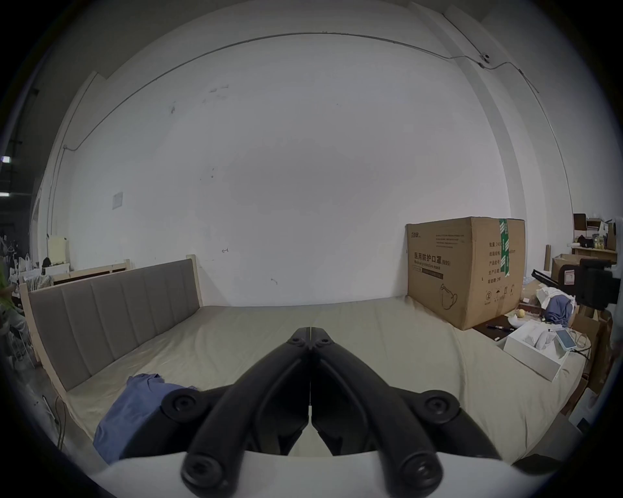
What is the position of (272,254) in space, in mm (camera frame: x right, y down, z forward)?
(-255, 34, 1180)

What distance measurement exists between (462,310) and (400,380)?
459mm

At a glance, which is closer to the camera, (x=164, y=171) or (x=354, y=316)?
(x=354, y=316)

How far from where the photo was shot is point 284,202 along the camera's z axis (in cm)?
115.8

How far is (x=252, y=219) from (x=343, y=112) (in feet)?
3.368

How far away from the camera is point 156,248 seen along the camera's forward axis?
117.1 cm

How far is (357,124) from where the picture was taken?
3.652ft

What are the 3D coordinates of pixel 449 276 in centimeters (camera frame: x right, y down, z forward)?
(65.7, 12.5, 71.5)

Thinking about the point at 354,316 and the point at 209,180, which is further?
the point at 209,180

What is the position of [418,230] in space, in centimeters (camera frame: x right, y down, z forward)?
(65.5, -12.1, 100.7)

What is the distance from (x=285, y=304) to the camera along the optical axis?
3.950ft

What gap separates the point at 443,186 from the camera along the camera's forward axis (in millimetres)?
1130

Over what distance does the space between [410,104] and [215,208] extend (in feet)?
5.786

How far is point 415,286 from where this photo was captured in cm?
107.1

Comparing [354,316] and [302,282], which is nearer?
[354,316]

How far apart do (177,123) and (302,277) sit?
175.3 centimetres

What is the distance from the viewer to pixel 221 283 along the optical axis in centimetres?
119.4

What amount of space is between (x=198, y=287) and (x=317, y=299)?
877mm

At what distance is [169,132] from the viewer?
3.614ft

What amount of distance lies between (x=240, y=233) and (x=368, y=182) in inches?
36.32

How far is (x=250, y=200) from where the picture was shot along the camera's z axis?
1159 mm
